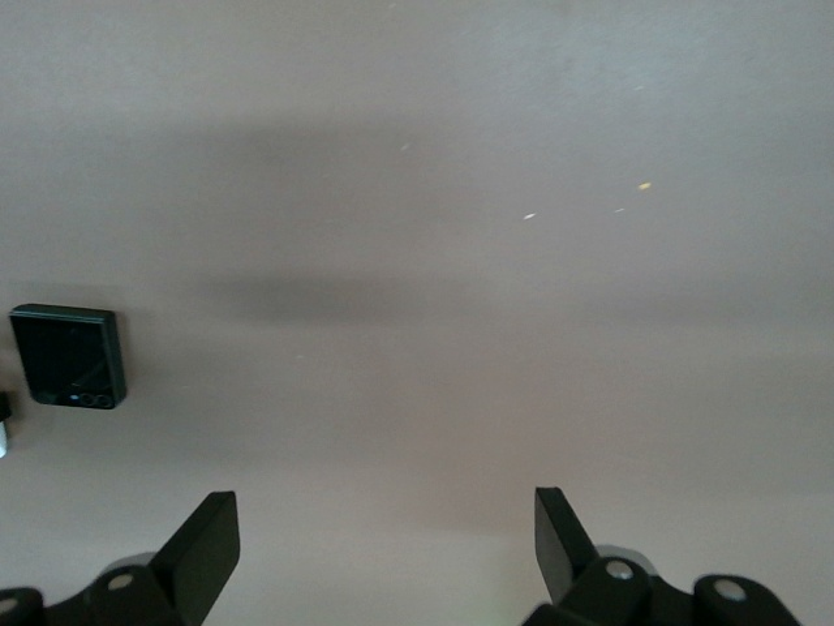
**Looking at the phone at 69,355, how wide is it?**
3.0 in

